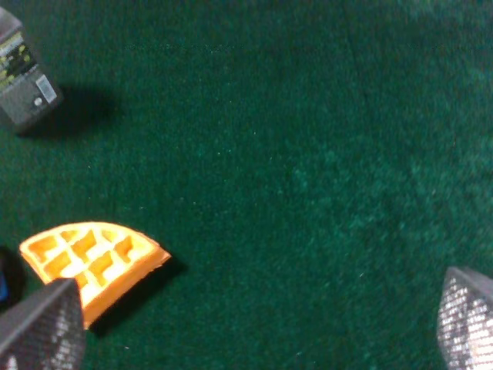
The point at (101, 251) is 3.5 cm above the work surface.
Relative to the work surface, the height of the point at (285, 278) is 0.0 cm.
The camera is 38.1 cm above the work surface.
